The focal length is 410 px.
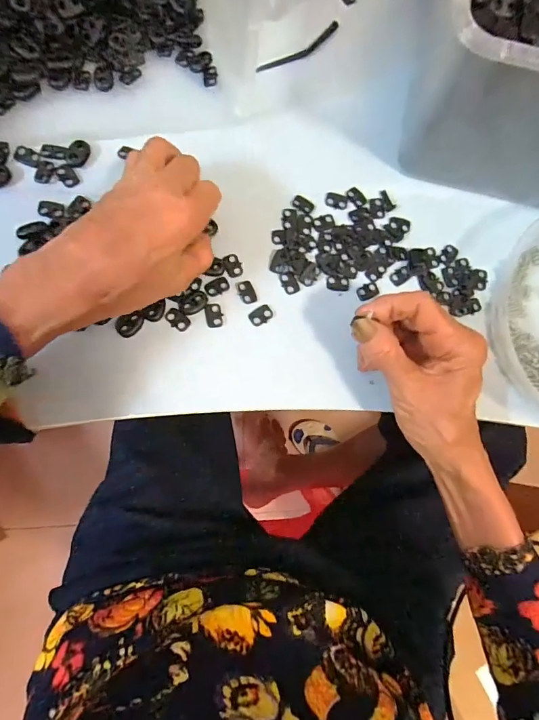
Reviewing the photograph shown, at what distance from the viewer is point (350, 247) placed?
0.333 metres

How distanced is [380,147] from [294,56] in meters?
0.108

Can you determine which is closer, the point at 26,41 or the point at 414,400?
the point at 414,400

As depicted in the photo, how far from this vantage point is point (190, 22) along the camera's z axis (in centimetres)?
33.1

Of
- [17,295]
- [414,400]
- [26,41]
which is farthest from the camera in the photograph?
[26,41]

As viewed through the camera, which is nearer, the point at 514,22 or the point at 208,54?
the point at 514,22

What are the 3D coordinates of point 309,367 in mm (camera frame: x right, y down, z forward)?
(31, 6, 319)

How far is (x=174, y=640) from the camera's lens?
0.845 feet

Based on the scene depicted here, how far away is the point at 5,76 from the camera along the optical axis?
297mm

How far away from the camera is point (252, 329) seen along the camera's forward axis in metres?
0.316

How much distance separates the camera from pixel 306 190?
338 mm

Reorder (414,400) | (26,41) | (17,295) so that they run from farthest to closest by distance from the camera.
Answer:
(26,41) → (414,400) → (17,295)

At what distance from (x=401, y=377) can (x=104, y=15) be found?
35.0 centimetres

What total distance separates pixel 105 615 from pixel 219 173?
372 mm

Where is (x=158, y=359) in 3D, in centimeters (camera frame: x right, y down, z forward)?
(-8.2, 0.0, 30.4)

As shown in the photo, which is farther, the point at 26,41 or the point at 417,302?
the point at 26,41

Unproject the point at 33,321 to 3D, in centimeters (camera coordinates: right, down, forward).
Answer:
(-12.8, -2.1, 22.2)

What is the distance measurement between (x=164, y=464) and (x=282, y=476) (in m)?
0.344

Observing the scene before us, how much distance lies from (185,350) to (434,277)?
0.688 feet

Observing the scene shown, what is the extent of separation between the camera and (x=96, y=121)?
1.045 feet

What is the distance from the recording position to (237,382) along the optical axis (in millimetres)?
314

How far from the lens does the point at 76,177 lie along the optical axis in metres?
0.312

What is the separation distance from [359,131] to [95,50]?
22.0 centimetres
